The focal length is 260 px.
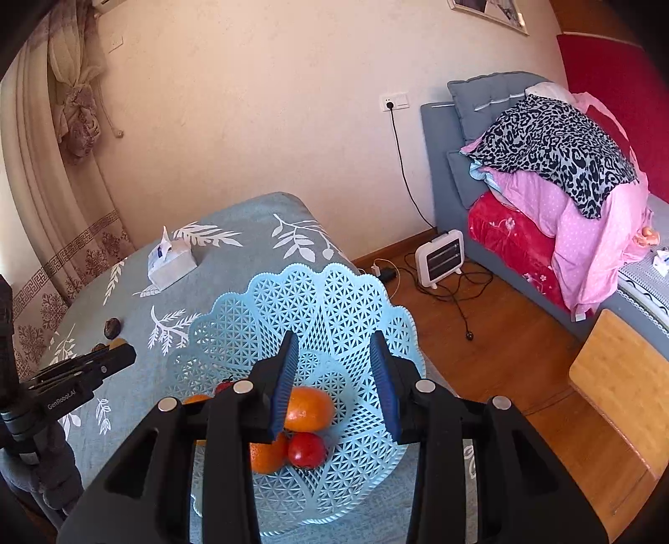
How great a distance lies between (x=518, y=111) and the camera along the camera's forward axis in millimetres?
893

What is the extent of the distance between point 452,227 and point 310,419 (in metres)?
1.54

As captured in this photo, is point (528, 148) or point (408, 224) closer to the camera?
point (528, 148)

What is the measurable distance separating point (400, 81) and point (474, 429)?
1536mm

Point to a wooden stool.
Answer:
(623, 377)

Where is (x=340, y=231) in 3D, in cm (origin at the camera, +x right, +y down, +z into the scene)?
(5.0, -24.1, 141.1)

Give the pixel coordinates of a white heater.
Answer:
[439, 257]

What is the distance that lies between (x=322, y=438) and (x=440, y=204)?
1.55 metres

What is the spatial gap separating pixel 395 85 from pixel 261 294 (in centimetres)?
140.2

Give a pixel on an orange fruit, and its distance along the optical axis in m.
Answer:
(310,408), 0.148 m

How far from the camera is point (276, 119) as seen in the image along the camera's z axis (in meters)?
1.03

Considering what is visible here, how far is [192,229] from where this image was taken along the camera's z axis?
568 mm

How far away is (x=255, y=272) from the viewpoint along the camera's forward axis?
36.8cm

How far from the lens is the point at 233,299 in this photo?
9.52 inches

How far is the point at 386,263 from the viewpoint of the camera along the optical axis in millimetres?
1533

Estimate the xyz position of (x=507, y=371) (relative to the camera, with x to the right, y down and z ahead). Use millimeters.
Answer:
(700, 386, 796)

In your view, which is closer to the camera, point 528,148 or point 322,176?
point 528,148

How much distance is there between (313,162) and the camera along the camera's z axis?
1186 millimetres

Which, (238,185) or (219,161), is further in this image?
(238,185)

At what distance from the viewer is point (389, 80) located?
106.3 centimetres

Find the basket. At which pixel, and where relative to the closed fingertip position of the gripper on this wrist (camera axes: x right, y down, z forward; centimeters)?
(335, 301), offset (0.2, -1.3, 9.2)
